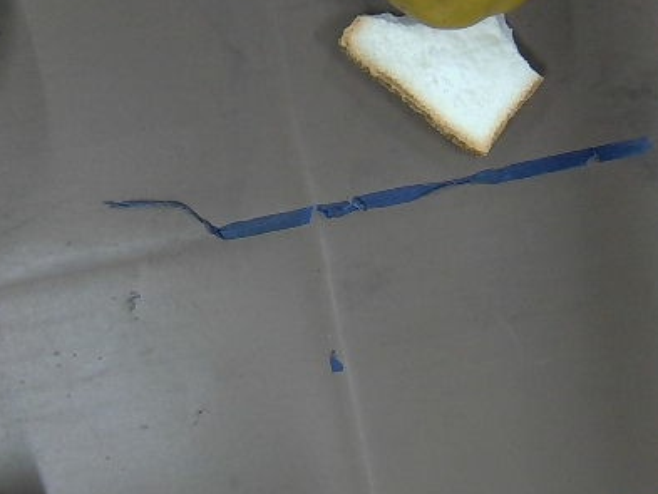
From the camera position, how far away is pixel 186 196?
1.562 feet

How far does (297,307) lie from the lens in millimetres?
487

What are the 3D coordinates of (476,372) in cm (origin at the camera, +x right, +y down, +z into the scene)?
(9.5, 8.1, 49.7)

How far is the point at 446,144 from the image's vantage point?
47.7 cm

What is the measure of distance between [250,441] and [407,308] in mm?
133

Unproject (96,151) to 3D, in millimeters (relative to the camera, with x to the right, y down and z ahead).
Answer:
(-139, -57, 471)

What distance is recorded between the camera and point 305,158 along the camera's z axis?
18.71 inches

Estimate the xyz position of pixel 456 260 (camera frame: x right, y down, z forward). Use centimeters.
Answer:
(8.0, 0.8, 48.6)

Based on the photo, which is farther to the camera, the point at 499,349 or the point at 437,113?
the point at 499,349

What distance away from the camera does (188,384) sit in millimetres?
492

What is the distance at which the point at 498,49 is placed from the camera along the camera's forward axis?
456 mm

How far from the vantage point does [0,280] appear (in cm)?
48.0

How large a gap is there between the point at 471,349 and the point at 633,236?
12.3cm

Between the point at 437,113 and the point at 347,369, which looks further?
the point at 347,369

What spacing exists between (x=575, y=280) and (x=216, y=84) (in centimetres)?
25.2

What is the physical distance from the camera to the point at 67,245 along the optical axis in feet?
1.569

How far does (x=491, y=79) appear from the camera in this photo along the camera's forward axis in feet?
1.500

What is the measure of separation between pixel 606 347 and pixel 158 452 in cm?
29.7

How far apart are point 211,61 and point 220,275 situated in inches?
5.03

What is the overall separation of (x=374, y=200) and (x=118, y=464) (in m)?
0.237
